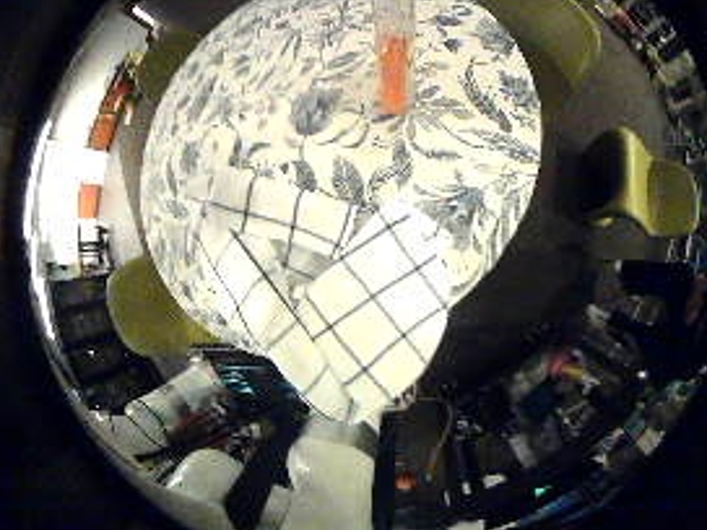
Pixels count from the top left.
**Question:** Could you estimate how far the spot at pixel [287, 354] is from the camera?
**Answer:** Close to 0.190 meters.

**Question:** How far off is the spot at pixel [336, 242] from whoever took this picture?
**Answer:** Depth: 0.215 meters.

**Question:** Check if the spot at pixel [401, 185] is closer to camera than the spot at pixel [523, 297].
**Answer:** yes

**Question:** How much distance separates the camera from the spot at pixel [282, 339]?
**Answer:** Estimated at 0.192 meters.

